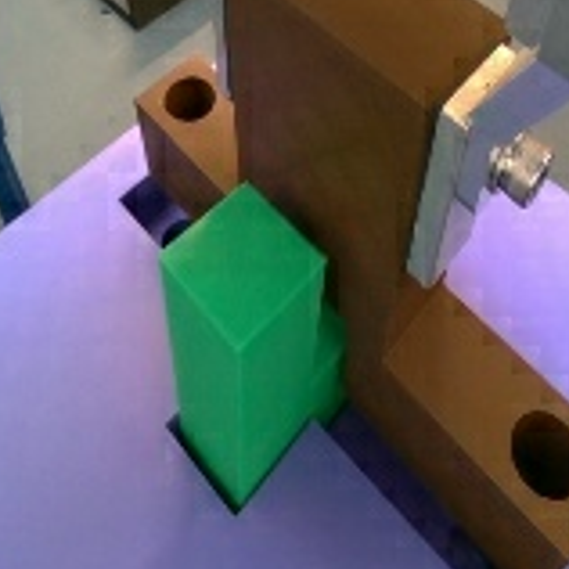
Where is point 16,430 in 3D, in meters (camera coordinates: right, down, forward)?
(-0.088, 0.036, 0.186)

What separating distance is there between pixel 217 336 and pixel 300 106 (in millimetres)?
49

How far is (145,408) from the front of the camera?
19.0 centimetres

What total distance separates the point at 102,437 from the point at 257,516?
0.179 feet

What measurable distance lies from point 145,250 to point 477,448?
0.13 metres

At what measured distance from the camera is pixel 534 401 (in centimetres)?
16.6

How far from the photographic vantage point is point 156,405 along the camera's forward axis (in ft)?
0.62

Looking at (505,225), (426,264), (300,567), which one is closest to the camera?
(426,264)

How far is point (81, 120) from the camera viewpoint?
33.9cm

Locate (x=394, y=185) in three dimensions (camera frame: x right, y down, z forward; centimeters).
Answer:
(2.6, -1.7, 13.0)

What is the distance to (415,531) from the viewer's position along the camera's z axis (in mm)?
181

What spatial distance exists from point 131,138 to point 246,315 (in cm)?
14.3

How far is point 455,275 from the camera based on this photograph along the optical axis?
21.5 centimetres

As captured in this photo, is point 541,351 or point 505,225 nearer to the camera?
point 541,351

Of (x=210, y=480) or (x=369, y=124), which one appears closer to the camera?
(x=369, y=124)

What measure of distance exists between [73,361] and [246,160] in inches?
3.21

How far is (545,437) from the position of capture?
171 millimetres

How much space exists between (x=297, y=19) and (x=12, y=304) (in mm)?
140

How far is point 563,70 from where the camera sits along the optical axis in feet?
0.31

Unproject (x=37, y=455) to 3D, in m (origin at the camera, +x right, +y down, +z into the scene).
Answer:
(-0.079, 0.041, 0.182)

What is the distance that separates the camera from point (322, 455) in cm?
18.1

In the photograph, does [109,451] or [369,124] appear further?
[109,451]

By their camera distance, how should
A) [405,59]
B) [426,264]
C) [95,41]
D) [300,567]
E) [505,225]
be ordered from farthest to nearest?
[95,41] > [505,225] > [300,567] > [426,264] > [405,59]
